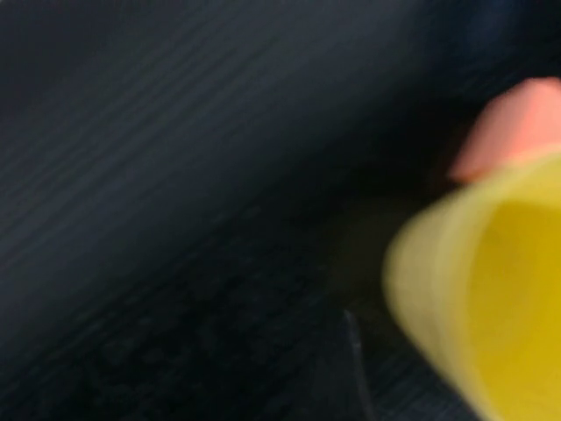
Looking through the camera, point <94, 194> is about 221 millimetres away.
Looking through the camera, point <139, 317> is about 215 millimetres away.
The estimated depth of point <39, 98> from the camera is 225 millimetres.
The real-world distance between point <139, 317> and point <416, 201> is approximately 125 millimetres.
